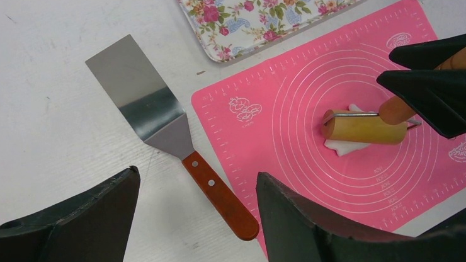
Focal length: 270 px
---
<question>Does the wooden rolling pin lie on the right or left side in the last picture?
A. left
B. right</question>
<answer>B.</answer>
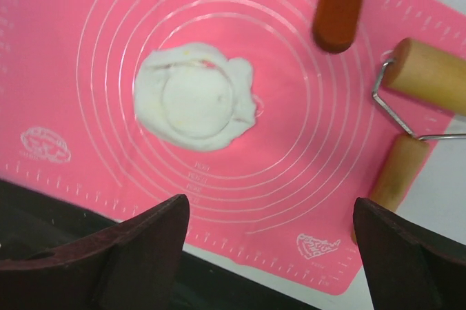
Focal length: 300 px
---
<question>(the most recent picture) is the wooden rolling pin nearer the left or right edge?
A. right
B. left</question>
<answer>A.</answer>
